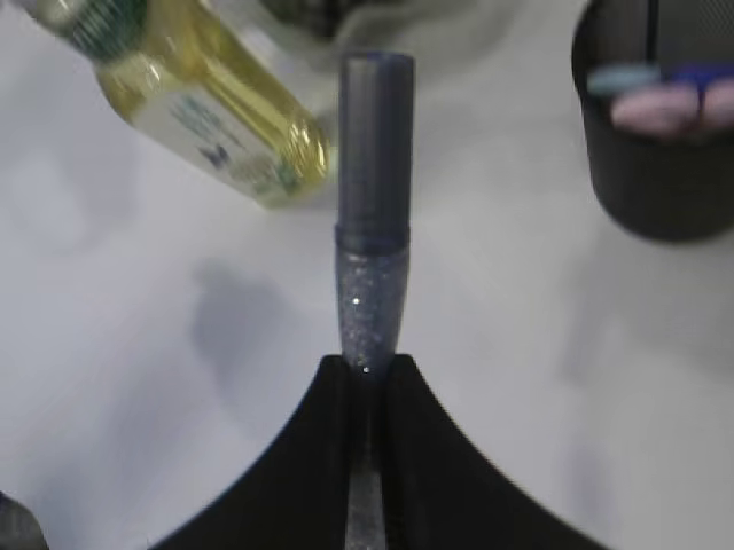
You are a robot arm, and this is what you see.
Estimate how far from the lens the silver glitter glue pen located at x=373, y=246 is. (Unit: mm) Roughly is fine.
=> approx. 99 mm
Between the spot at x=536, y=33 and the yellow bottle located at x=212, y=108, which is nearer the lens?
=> the yellow bottle located at x=212, y=108
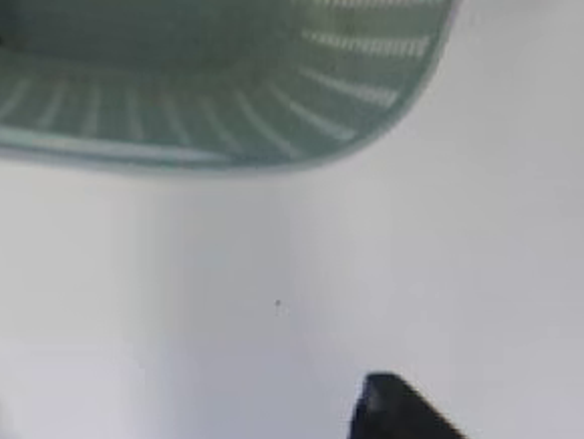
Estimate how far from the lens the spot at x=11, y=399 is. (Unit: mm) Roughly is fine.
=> approx. 288 mm
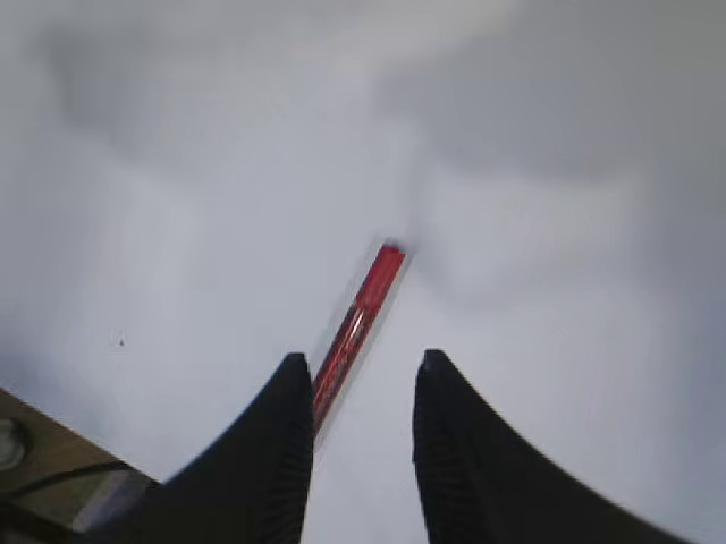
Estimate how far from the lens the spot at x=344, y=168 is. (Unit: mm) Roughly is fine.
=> approx. 293 mm
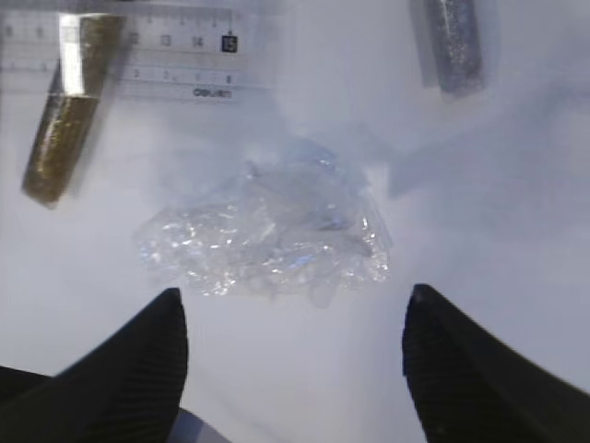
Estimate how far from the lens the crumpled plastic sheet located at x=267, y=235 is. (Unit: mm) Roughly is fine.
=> approx. 181 mm
